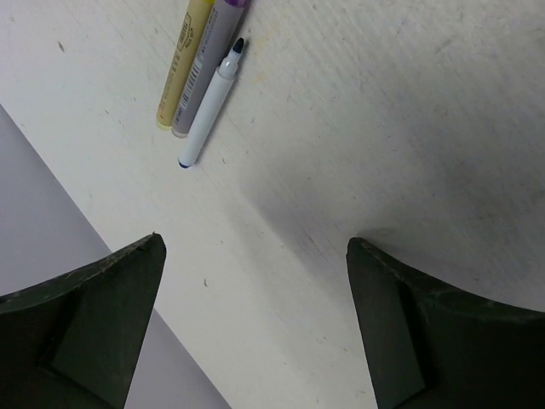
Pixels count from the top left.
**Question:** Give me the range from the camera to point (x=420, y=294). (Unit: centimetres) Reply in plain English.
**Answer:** The range from the camera to point (x=420, y=294) is 8.3 centimeters.

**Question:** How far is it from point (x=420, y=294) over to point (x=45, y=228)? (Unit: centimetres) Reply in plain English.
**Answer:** The actual distance between point (x=420, y=294) and point (x=45, y=228) is close to 43.1 centimeters.

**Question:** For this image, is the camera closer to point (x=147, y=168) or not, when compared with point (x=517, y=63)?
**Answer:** No

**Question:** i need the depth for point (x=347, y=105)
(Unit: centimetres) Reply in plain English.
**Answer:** From where the picture was taken, point (x=347, y=105) is about 12.2 centimeters away.

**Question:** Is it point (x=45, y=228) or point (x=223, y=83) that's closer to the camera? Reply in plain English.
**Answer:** Depth-wise, of point (x=45, y=228) and point (x=223, y=83), the nearer is point (x=223, y=83).

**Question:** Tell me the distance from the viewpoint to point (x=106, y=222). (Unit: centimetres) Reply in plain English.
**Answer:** From the lens, point (x=106, y=222) is about 36.5 centimeters away.

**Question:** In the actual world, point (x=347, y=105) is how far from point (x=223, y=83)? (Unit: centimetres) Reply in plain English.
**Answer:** Point (x=223, y=83) lies at a distance from point (x=347, y=105) of about 5.8 centimeters.

